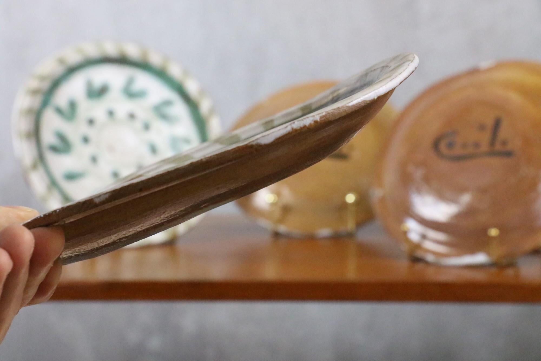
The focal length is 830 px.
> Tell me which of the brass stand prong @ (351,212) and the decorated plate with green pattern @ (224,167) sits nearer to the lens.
decorated plate with green pattern
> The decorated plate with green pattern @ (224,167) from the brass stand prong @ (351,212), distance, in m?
0.478
